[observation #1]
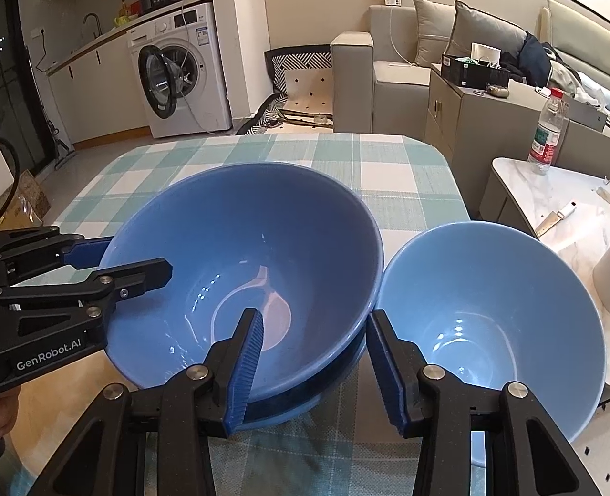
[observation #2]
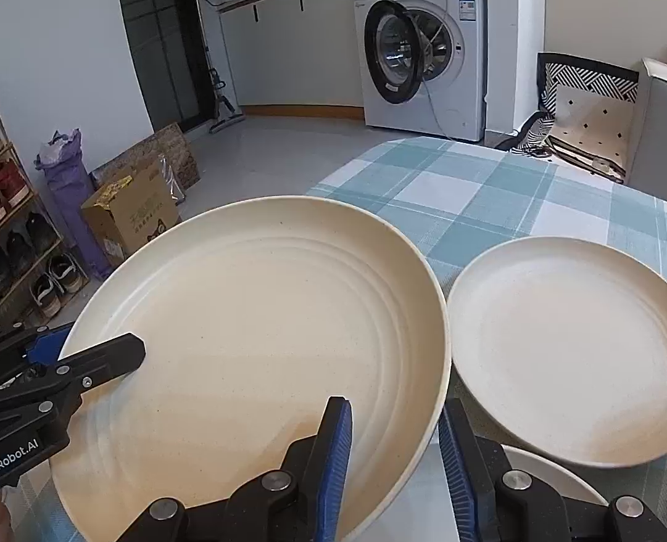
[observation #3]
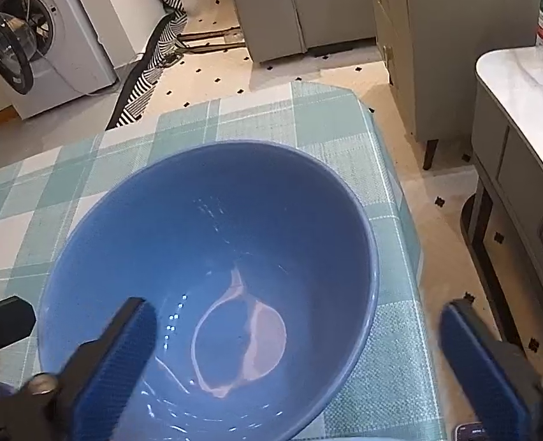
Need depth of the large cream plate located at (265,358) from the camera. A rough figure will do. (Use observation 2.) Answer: 172 mm
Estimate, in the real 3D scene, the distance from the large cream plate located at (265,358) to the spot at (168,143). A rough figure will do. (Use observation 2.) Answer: 1718 mm
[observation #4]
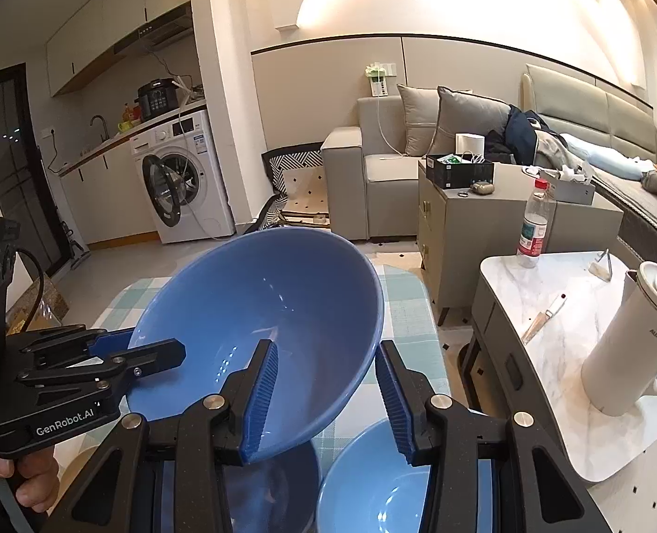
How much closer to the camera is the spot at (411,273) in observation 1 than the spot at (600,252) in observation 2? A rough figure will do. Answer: 70 mm
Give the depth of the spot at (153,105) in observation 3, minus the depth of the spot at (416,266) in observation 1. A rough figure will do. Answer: 1150 mm
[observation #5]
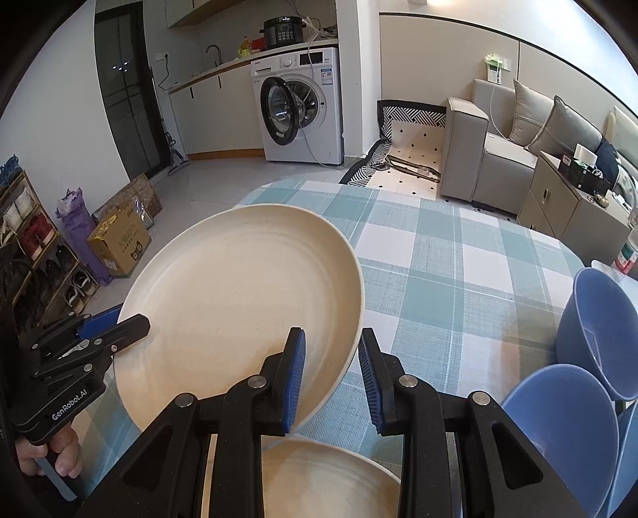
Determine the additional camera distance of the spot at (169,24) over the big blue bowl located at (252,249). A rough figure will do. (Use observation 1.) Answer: 926 mm
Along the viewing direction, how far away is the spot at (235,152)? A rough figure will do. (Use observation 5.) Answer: 1887 mm
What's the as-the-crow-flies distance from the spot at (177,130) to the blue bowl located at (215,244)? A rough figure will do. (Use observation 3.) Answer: 197 mm
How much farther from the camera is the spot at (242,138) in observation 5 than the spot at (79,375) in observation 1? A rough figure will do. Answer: 1546 mm
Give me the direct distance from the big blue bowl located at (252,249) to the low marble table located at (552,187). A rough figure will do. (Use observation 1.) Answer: 704 mm
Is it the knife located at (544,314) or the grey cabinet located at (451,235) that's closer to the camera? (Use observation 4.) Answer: The knife
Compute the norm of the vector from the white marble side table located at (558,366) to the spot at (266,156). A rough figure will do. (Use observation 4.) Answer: 2046 mm
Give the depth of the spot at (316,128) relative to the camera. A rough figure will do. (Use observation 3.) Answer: 332 mm
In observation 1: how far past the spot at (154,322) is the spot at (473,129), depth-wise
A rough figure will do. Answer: 457 mm
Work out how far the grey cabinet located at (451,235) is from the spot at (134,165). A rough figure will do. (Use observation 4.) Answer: 2010 mm
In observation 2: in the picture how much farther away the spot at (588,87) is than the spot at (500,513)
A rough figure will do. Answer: 1383 mm
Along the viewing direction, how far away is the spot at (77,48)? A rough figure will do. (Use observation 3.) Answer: 1386 mm
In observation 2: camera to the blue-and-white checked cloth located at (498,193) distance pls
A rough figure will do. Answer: 385 mm
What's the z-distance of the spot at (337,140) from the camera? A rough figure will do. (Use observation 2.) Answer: 1841 mm
